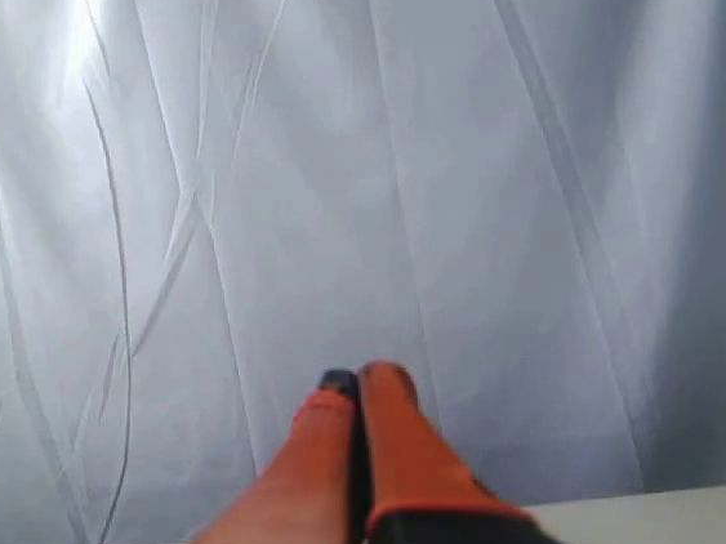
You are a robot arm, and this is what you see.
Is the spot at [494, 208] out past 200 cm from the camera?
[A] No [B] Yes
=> A
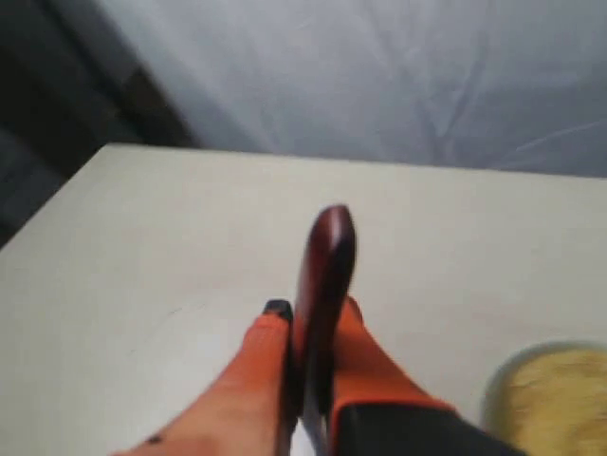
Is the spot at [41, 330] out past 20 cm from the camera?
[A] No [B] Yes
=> B
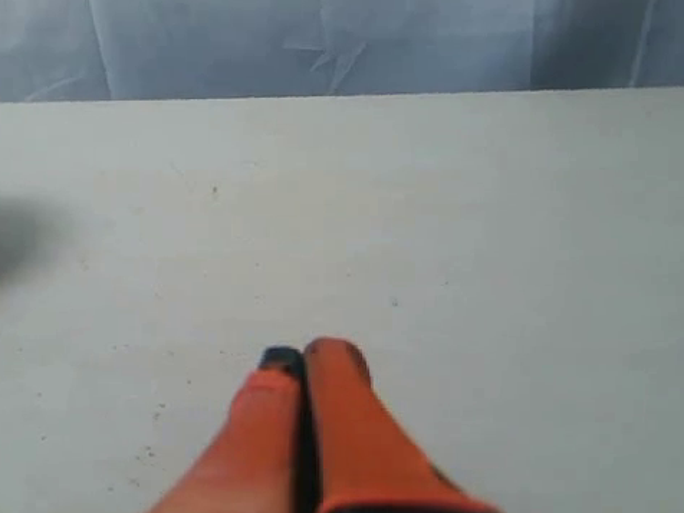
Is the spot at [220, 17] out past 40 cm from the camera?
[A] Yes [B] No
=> A
